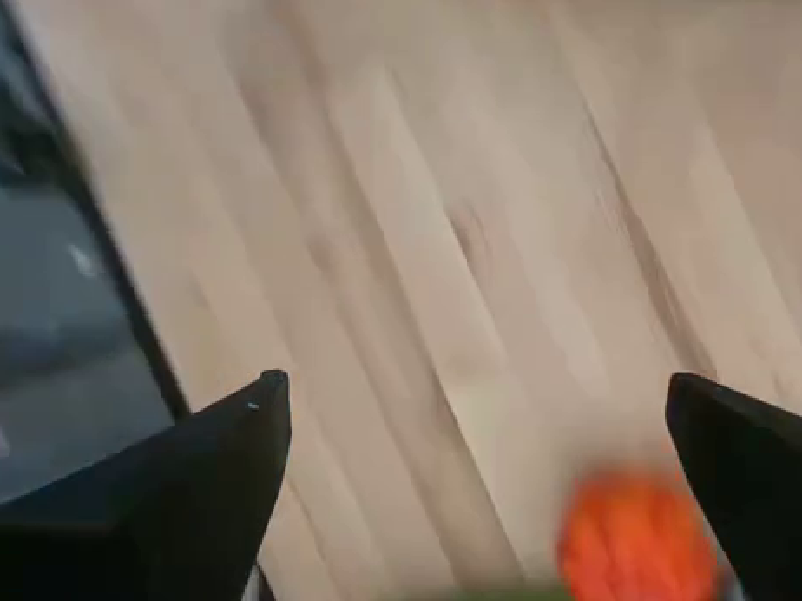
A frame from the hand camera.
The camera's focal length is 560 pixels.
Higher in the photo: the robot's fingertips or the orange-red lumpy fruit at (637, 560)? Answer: the robot's fingertips
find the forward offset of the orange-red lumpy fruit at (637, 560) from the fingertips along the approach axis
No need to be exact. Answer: 0.10 m
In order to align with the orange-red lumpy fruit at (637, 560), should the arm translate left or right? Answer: right
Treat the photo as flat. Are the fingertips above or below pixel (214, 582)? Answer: above
